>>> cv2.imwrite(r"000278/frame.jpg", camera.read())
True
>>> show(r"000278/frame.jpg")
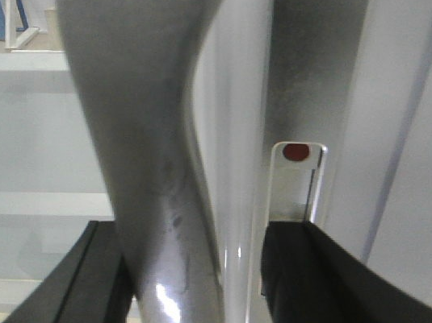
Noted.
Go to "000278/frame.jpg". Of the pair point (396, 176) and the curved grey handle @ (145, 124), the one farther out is point (396, 176).
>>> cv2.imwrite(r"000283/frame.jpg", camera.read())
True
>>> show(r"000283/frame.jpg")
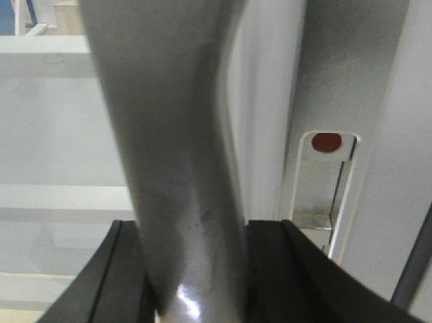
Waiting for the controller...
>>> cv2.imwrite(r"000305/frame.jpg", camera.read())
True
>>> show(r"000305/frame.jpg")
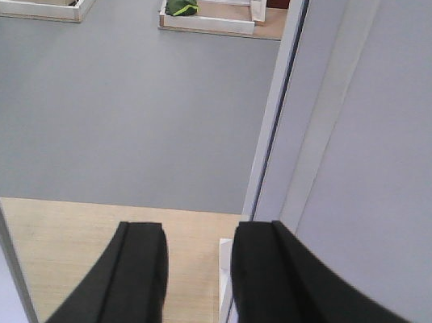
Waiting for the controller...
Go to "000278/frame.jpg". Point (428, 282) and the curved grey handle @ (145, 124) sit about 197 mm from each other.
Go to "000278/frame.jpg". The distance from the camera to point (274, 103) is 161 mm.
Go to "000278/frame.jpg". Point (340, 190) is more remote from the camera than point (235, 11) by 45 mm.
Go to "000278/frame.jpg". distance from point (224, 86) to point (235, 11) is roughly 31 mm
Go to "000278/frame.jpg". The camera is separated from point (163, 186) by 67 mm.
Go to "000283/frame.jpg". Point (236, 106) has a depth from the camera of 168 mm.
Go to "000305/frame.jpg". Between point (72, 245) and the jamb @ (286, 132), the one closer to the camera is the jamb @ (286, 132).
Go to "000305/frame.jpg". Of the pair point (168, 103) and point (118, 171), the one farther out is point (168, 103).
